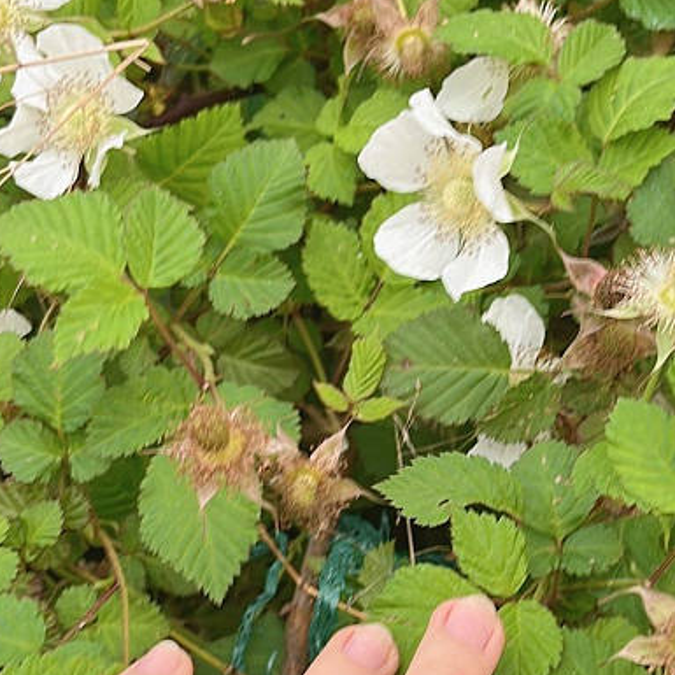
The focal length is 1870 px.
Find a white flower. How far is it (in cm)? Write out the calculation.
Location: (447, 183)
Edge pixels: (447, 293), (456, 69)
Span in pixels = sqrt((456 - 447)^2 + (293 - 69)^2) = 224 px
True span: about 4.3 cm
Distance = focal length * true span / span in pixels = 1870 * 4.3 / 224 = 35.9 cm
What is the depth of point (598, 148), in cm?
35.4
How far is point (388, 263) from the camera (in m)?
0.36
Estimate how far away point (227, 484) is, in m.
0.33
